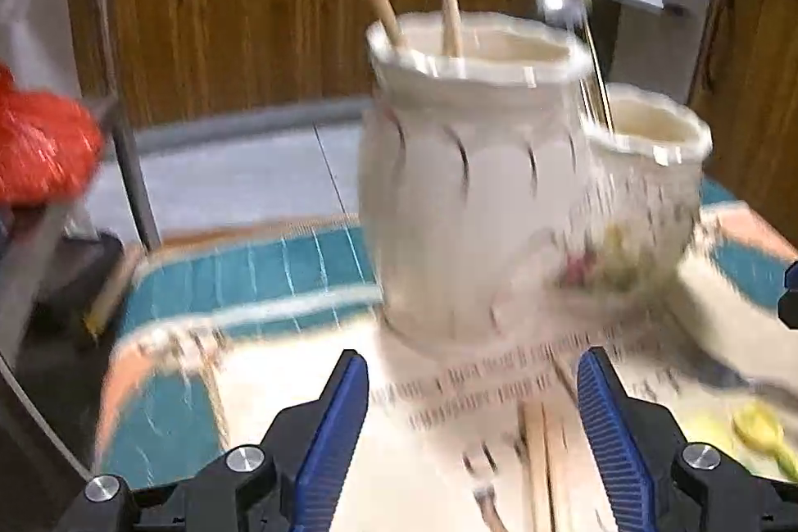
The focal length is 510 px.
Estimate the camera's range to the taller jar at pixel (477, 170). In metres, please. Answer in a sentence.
The camera sees the taller jar at pixel (477, 170) at a depth of 0.166 metres.
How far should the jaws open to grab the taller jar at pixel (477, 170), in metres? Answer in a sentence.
Measured across, the taller jar at pixel (477, 170) comes to 0.088 metres.
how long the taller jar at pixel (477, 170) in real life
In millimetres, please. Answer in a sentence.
At its longest, the taller jar at pixel (477, 170) measures roughly 146 millimetres.
